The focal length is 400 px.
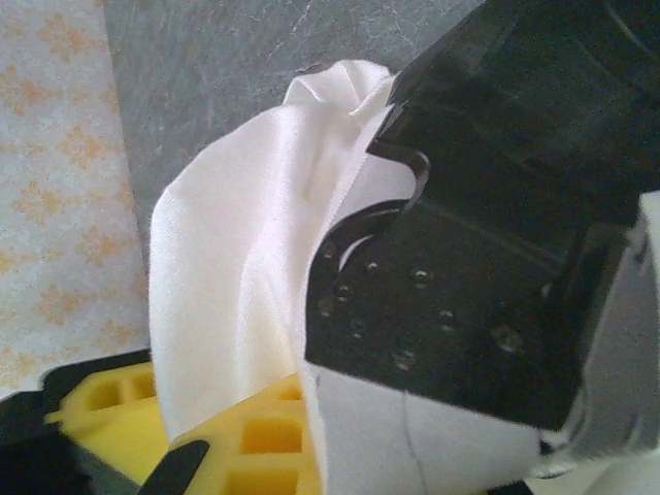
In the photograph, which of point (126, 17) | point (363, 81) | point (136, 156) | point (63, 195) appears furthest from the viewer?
point (63, 195)

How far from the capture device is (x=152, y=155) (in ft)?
1.504

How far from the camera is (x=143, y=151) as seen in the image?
47.5cm

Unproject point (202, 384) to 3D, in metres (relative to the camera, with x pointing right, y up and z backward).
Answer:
(-0.035, -0.037, -0.106)

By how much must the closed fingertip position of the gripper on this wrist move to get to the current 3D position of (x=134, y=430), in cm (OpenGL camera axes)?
(-6.1, -2.1, -2.7)

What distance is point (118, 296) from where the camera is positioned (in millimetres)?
613

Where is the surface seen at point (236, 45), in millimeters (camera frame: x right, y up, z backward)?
(-73, 148, -299)

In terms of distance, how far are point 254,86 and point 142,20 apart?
0.716 ft

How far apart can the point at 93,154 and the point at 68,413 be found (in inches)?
21.96

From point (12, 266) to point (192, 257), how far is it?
1.847 ft

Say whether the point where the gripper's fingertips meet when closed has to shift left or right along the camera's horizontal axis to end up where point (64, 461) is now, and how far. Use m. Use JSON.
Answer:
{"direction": "left", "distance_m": 0.079}

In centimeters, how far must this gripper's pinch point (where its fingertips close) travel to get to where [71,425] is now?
8.0

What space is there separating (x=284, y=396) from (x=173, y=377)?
42mm

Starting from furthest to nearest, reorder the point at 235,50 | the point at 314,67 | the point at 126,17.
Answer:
the point at 126,17 → the point at 235,50 → the point at 314,67

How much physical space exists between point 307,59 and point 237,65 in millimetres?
82

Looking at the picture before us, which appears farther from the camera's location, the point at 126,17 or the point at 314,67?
the point at 126,17

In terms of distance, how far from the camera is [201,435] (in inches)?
2.57

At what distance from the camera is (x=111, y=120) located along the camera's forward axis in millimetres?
584

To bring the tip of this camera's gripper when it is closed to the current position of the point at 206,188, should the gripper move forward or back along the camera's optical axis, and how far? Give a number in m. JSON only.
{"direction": "forward", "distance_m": 0.019}

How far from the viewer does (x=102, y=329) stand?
1.978 ft

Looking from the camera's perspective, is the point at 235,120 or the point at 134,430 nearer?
the point at 134,430

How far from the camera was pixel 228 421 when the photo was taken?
70 millimetres

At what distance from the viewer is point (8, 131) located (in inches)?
19.96

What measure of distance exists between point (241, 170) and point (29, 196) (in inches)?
22.05

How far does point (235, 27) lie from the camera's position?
0.972 ft

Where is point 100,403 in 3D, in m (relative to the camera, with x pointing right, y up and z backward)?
(-0.072, -0.049, -0.123)
